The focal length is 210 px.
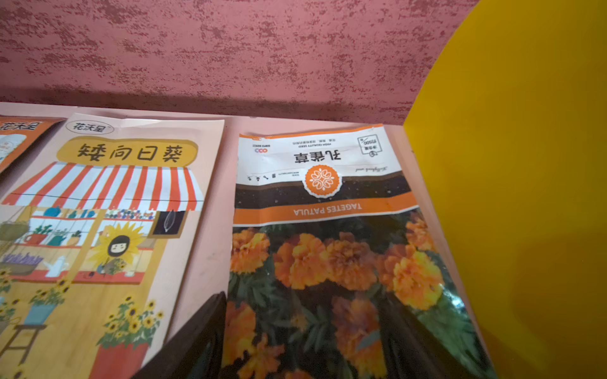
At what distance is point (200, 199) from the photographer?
0.431ft

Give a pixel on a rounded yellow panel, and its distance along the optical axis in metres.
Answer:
[509, 163], 0.091 metres

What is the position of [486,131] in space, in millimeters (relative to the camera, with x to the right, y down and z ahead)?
(91, -25, 103)

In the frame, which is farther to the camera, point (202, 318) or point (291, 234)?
point (291, 234)

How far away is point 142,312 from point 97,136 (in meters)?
0.13

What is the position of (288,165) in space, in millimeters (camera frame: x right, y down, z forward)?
(-8, -13, 150)

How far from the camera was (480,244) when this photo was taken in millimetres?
103

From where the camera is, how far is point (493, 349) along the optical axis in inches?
3.70

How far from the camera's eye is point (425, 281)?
11.0 cm

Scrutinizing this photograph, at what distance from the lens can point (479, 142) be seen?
0.350 feet

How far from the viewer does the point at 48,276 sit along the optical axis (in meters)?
0.10

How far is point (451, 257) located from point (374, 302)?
0.183ft

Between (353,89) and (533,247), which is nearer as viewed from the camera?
(533,247)

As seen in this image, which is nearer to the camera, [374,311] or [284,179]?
[374,311]

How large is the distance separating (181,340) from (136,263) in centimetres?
6.1

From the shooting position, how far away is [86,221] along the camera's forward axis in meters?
0.12

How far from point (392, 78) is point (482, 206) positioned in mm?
271

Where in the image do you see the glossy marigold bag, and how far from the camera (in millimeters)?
(321,255), 114 millimeters

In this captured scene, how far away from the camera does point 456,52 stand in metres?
0.12
